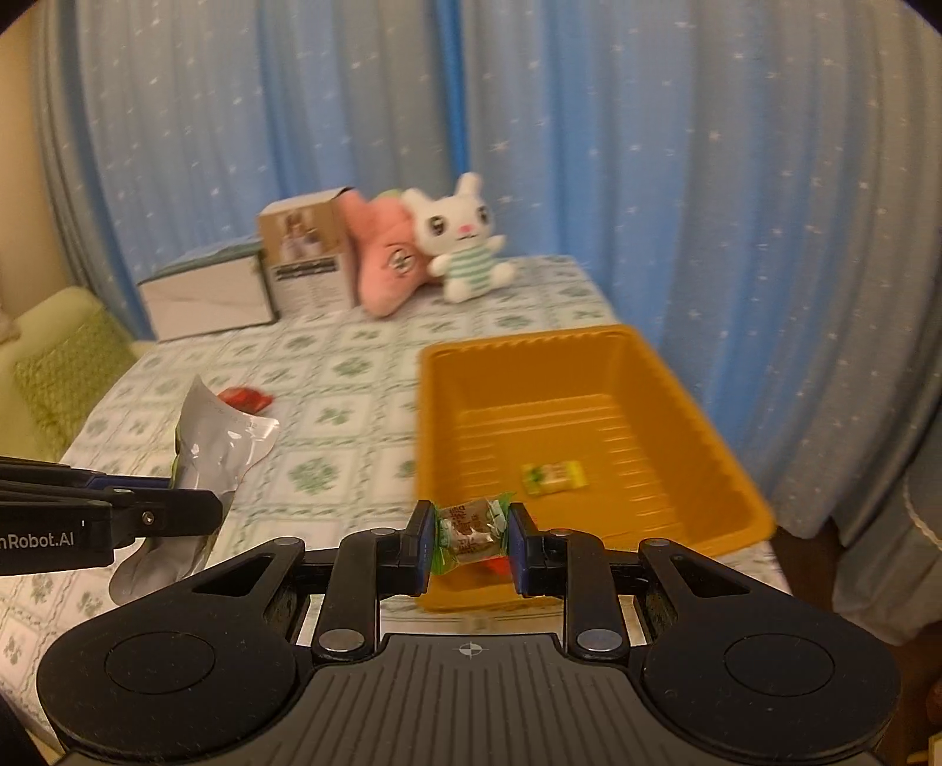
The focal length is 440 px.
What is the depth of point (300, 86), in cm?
71.3
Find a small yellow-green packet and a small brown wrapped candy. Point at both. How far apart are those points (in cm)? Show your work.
Small yellow-green packet: pixel (554, 476), depth ≈ 34.7 cm
Small brown wrapped candy: pixel (471, 528), depth ≈ 13.8 cm
Difference in the image plane ≈ 6.9 cm
Depth difference = 34.7 − 13.8 = 20.9 cm
Straight-line distance = √(difference in the image plane² + depth difference²) = √(6.9² + 20.9²) = 22.0 cm
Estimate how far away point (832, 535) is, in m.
1.00
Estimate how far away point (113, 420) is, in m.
0.50
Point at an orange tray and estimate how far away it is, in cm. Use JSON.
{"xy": [691, 410], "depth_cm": 31.1}
